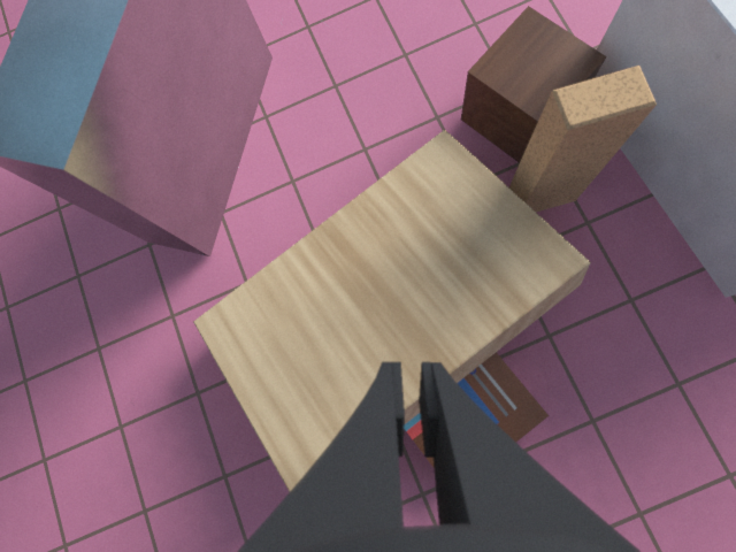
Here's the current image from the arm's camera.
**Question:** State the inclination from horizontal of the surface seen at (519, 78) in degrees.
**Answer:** 0

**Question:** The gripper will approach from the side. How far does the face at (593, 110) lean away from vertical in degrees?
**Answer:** 90

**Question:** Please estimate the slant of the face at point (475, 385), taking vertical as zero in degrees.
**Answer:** 90

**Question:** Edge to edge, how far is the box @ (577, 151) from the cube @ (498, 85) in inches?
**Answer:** 0.3

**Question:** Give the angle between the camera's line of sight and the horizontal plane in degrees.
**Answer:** 77

